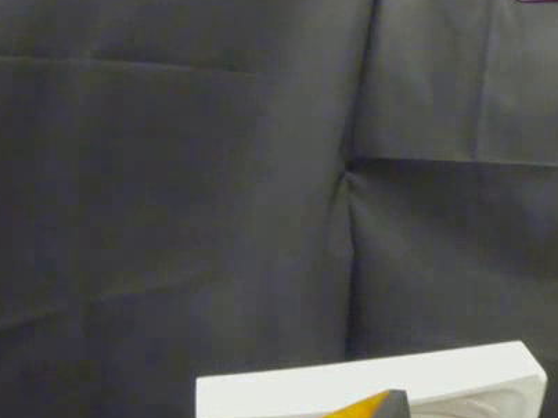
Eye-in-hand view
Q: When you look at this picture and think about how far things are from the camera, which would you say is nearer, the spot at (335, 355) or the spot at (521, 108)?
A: spot at (521, 108)
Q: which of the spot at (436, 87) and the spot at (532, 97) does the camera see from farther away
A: spot at (436, 87)
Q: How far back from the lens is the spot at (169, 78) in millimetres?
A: 740
